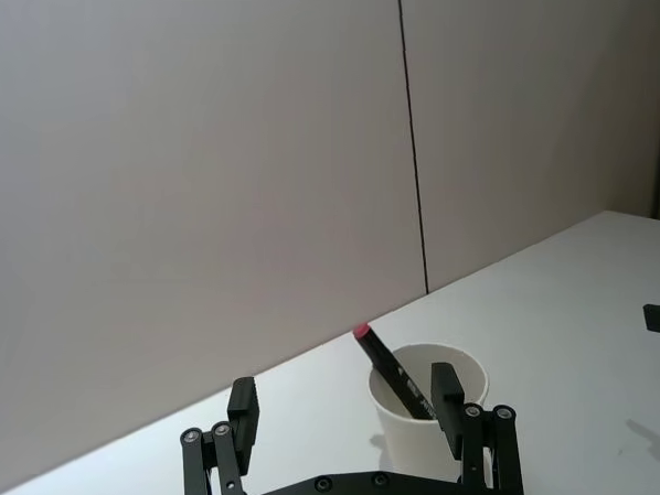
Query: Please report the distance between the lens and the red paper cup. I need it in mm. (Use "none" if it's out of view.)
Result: none
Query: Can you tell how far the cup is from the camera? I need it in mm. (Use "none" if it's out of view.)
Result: 282 mm
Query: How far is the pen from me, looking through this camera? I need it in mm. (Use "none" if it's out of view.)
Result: 321 mm
